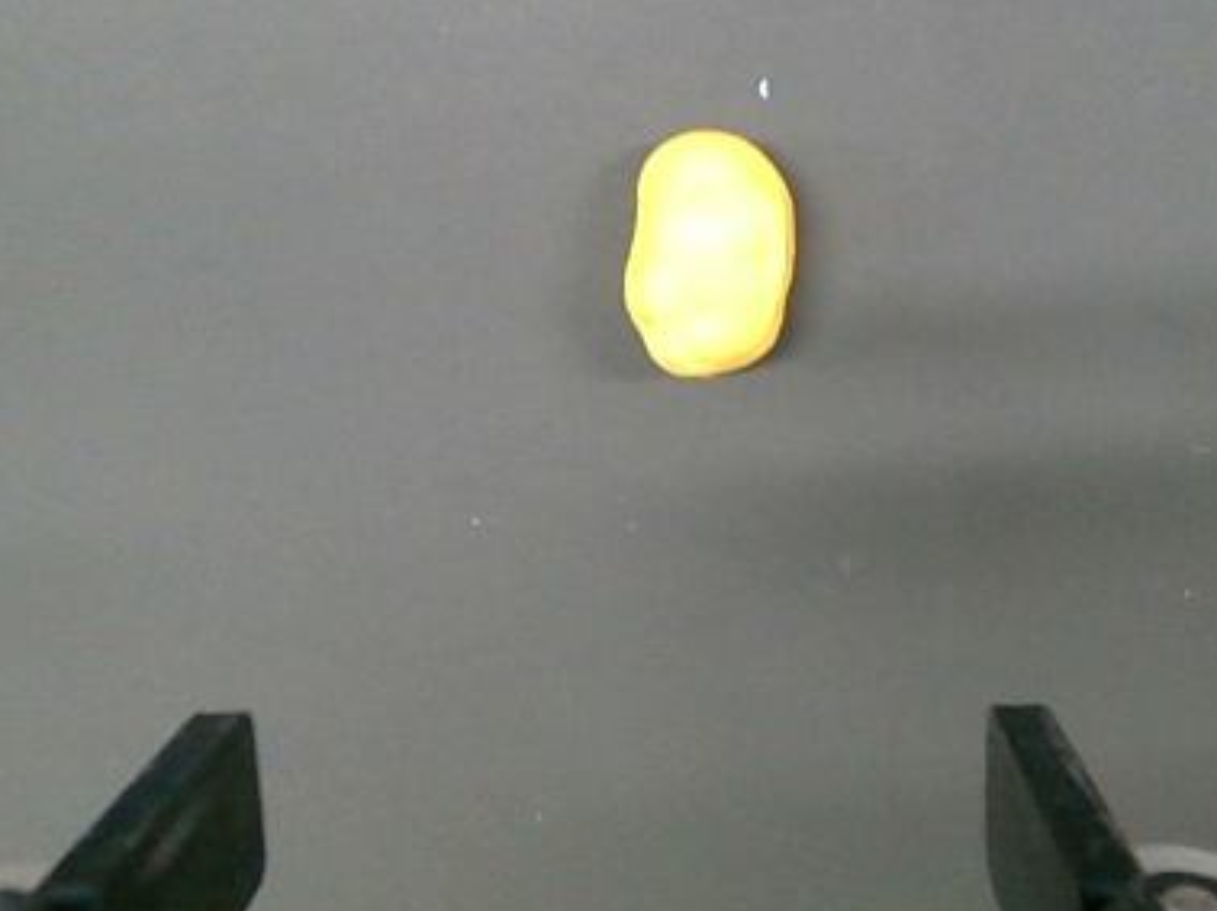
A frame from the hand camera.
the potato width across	6 cm
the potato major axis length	9 cm
